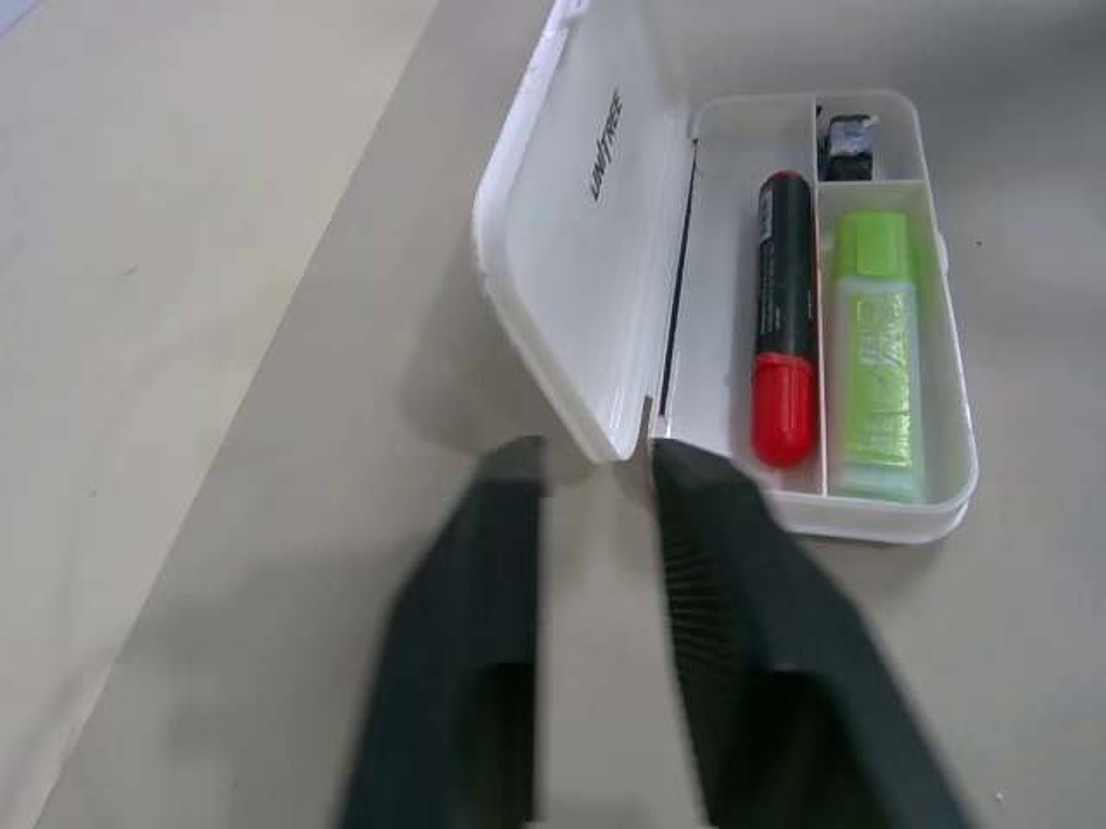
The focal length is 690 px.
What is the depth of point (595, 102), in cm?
19.7
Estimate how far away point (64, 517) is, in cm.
27.2
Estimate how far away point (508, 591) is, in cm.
6.7
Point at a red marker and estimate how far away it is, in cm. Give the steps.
Position in the image: (781, 327)
Opposite edges: (756, 320), (816, 320)
Apparent span = 816 - 756 = 60 px
Real span ≈ 1.9 cm
Distance = focal length × real span / apparent span = 690 × 1.9 / 60 = 21.9 cm
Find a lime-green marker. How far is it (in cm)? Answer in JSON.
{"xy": [878, 372], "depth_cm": 20.2}
